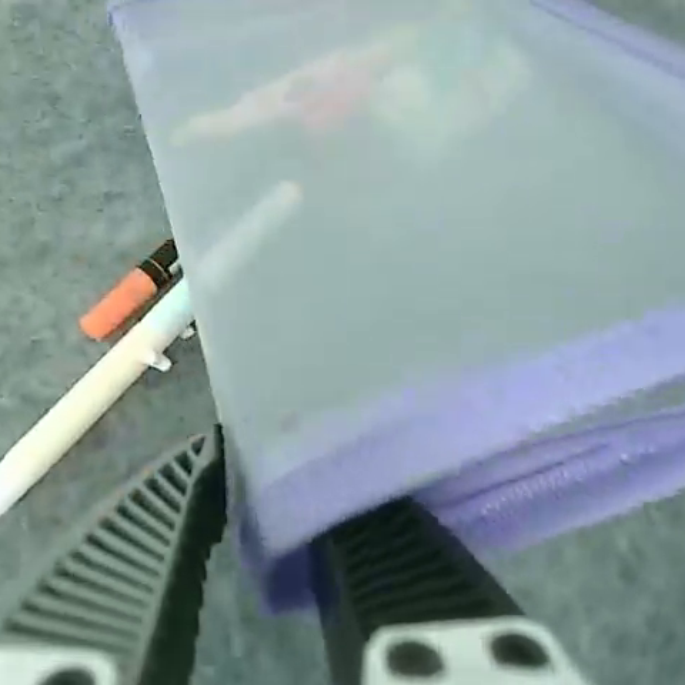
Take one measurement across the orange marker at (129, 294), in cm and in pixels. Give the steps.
True size ≈ 3.5 cm
Endpoints: (86, 335), (176, 251)
Size in the image = √((176 − 86)² + (335 − 251)²) = 123 px
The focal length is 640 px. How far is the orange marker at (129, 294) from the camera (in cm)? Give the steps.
Distance = focal length × true size ÷ size in the image = 640 × 3.5 ÷ 123 = 18.2 cm
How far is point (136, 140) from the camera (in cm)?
20.0
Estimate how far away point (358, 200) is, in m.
0.18
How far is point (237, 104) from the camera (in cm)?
19.1
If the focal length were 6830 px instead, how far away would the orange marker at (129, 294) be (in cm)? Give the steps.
Distance = focal length × true size ÷ size in the image = 6830 × 3.5 ÷ 123 = 194.3 cm
